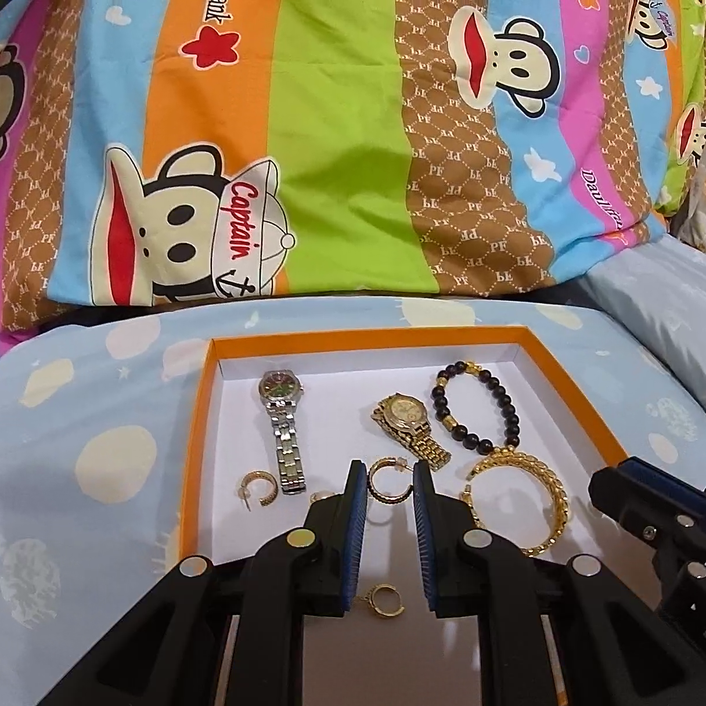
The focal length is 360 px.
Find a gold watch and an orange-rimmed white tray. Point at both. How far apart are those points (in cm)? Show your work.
Gold watch: at (399, 415), depth ≈ 18.5 cm
Orange-rimmed white tray: at (383, 669), depth ≈ 10.1 cm
Difference across the image ≈ 9.0 cm
Depth difference = 18.5 − 10.1 = 8.4 cm
Straight-line distance = √(difference across the image² + depth difference²) = √(9.0² + 8.4²) = 12.3 cm
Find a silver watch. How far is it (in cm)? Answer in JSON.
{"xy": [280, 389], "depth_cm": 19.0}
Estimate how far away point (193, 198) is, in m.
0.266
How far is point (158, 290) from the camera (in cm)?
27.5
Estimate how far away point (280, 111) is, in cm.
27.5
